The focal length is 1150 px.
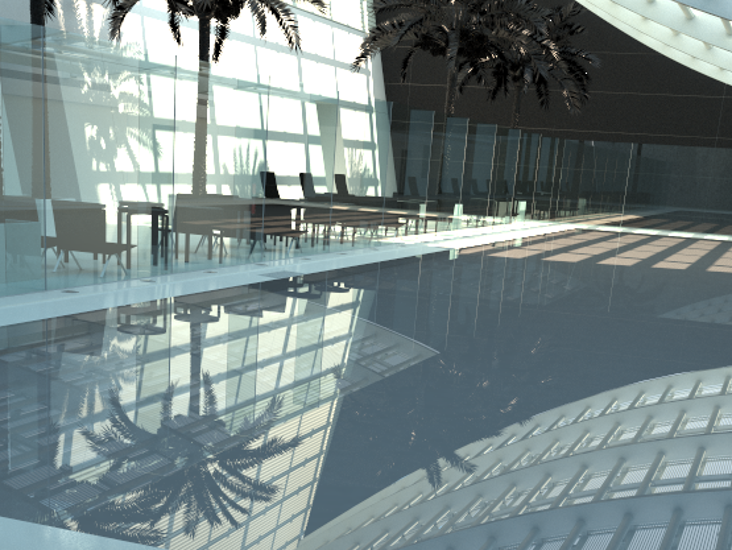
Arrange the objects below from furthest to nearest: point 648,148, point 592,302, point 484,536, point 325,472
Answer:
point 648,148 > point 592,302 > point 325,472 > point 484,536

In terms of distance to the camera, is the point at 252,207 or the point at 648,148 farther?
the point at 648,148

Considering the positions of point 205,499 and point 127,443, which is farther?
point 127,443

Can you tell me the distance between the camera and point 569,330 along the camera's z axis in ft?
42.2

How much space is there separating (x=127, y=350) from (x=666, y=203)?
3213cm

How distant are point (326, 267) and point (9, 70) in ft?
24.0

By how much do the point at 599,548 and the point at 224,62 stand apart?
2755cm

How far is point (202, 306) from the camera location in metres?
12.7

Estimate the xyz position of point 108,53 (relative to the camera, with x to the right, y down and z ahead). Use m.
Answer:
(-2.89, -2.41, 13.71)

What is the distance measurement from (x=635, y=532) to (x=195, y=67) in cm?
1146

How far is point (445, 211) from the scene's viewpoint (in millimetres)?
27548

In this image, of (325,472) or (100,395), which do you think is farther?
(100,395)

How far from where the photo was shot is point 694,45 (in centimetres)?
3384

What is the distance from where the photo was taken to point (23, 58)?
40.1 feet

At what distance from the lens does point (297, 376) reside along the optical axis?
8.93 meters

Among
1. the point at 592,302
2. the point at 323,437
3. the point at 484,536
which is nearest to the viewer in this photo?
the point at 484,536

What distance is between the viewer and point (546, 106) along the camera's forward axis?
41.8 metres

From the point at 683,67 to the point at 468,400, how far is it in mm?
34040

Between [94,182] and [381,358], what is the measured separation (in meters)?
5.03

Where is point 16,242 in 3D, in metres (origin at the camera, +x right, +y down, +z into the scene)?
(-3.62, -0.34, 12.20)

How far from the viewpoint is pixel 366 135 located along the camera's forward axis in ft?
72.2

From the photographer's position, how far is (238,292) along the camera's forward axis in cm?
1432

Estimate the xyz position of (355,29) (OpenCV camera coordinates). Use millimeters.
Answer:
(-400, -7934, 41624)
